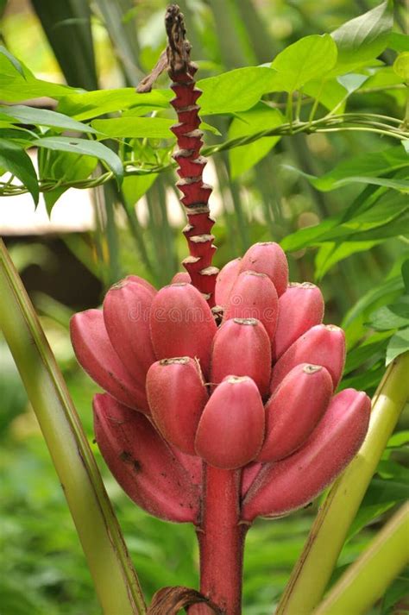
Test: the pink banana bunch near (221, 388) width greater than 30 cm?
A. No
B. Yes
A. No

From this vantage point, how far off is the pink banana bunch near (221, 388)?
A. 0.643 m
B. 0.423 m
A. 0.643 m

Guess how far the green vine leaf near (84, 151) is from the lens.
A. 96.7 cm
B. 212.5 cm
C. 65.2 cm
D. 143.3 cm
C. 65.2 cm

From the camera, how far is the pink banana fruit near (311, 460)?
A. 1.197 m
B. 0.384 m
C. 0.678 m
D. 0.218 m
C. 0.678 m

